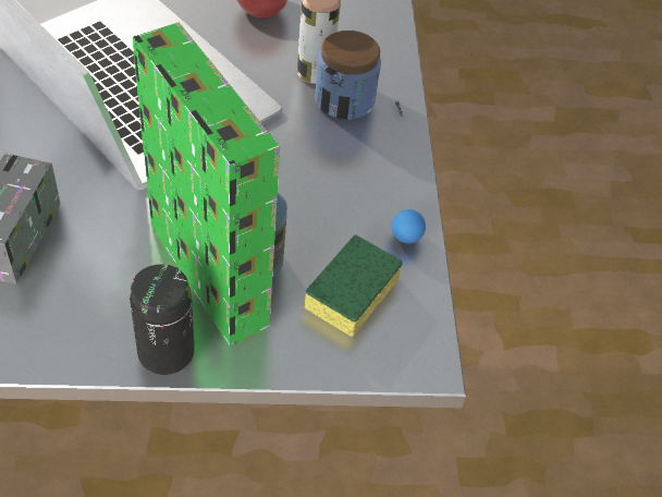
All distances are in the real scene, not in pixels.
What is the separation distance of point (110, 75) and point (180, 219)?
37.5 centimetres

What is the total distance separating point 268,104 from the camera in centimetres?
128.3

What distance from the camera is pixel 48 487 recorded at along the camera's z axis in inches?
68.70

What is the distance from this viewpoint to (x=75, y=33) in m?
1.341

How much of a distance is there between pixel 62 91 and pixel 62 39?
218 millimetres

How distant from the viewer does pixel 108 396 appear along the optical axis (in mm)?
1014

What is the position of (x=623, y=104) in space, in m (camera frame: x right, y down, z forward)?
(0.811, -0.400, 2.571)

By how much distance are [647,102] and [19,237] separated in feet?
6.593

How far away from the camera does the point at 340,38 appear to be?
1.252 meters

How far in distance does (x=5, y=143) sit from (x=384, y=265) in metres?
0.532

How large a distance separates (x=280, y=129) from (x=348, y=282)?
11.79 inches

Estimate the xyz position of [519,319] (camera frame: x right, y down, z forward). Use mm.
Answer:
(423, 160, 2082)

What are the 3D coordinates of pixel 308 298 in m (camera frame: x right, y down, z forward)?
(-0.026, 0.057, 1.066)

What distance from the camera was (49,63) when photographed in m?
1.095

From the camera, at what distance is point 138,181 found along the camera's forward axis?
1.161 m

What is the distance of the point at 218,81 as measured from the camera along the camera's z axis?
0.881m

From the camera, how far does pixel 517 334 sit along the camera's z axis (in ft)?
6.750
